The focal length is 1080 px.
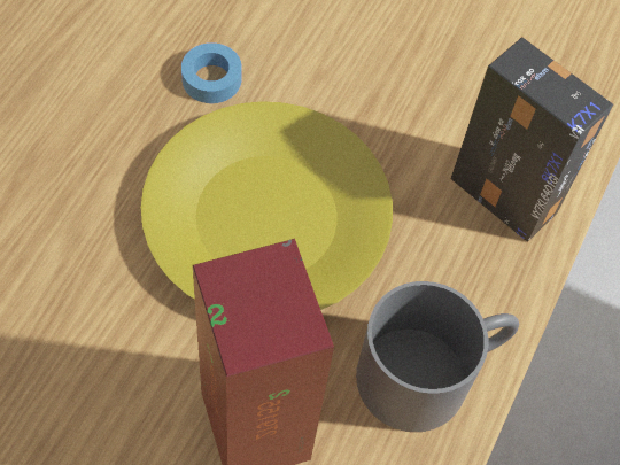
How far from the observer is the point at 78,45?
0.995 meters

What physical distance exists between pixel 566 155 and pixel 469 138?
0.101m

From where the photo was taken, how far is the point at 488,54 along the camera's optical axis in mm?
1017

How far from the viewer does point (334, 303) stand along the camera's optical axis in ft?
2.819

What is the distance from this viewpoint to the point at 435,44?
3.345ft

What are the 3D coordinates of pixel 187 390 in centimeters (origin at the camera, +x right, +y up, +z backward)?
(-9.5, -12.3, -84.2)

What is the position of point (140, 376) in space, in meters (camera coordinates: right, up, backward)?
(-0.132, -0.112, -0.845)

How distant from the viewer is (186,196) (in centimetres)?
91.5

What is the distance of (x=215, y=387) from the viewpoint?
705 mm

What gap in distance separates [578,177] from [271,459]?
377 millimetres

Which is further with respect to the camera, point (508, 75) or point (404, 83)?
point (404, 83)

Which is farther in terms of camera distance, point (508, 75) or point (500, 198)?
point (500, 198)

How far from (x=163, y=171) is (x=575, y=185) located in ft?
1.171

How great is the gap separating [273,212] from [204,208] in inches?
2.30

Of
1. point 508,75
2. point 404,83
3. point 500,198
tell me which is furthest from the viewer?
point 404,83

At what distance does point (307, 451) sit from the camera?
2.621ft

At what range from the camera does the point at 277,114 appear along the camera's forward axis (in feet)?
3.108
